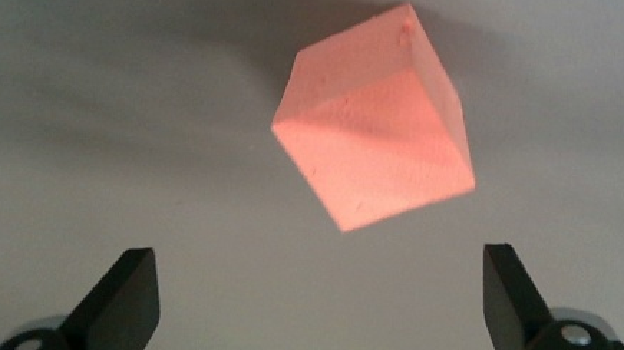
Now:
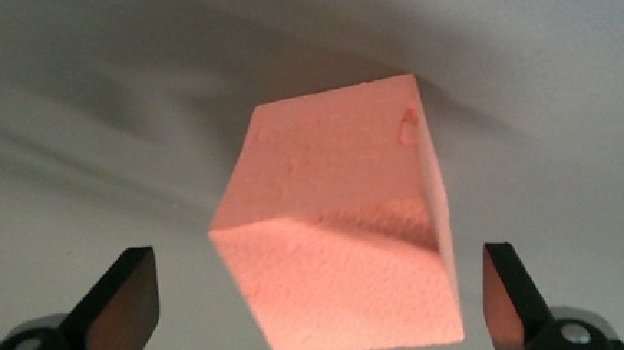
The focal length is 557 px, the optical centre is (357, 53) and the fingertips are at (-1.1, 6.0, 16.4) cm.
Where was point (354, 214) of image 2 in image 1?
[370, 91]
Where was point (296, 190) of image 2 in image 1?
[328, 89]
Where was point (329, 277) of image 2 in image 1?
[365, 151]
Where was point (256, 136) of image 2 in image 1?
[298, 69]
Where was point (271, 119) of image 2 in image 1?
[309, 56]
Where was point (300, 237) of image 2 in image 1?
[335, 117]
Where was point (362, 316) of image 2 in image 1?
[395, 180]
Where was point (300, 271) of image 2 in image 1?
[343, 149]
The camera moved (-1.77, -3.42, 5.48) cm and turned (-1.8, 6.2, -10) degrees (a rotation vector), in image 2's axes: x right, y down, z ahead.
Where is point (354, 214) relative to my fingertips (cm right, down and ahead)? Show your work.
Match in image 1: (370, 91)
Lens distortion: small
With the camera's turn undone = (370, 91) rotated by (1.8, -6.2, 10) degrees = (305, 70)
Disparity in y = 70 - 214 = -144 px
Pixels from centre = 70 - 53 = 17 px
Depth = (focal length * move down - pixels from centre * move ahead) / disparity = (557 * (-3.42) - 17 * 5.48) / (-144) = (-1904.94 - 93.16) / (-144) = -1998.1 / (-144) = 13.9 cm
Right of the camera = (x - centre x) * depth / focal length = (354 - 357) * 13.9 / 557 = -0.1 cm
Down from the camera = (y - centre y) * depth / focal length = (214 - 53) * 13.9 / 557 = 4.0 cm
Offset = (right, down, depth) - fingertips = (-0.1, 4.0, 13.9) - (-1.1, 6.0, 16.4) = (1.0, -2.0, -2.5) cm
Would the fingertips close on that exact spot? no
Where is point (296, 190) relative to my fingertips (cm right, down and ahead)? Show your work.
Match in image 1: (328, 89)
Lens distortion: small
With the camera's turn undone = (328, 89) rotated by (1.8, -6.2, 10) degrees = (263, 61)
Disparity in y = 61 - 190 = -129 px
Pixels from centre = 61 - 53 = 8 px
Depth = (focal length * move down - pixels from centre * move ahead) / disparity = (557 * (-3.42) - 8 * 5.48) / (-129) = (-1904.94 - 43.84) / (-129) = -1948.78 / (-129) = 15.1 cm
Right of the camera = (x - centre x) * depth / focal length = (296 - 357) * 15.1 / 557 = -1.7 cm
Down from the camera = (y - centre y) * depth / focal length = (190 - 53) * 15.1 / 557 = 3.7 cm
Offset = (right, down, depth) - fingertips = (-1.7, 3.7, 15.1) - (-1.1, 6.0, 16.4) = (-0.6, -2.3, -1.3) cm
Would the fingertips close on that exact spot? no
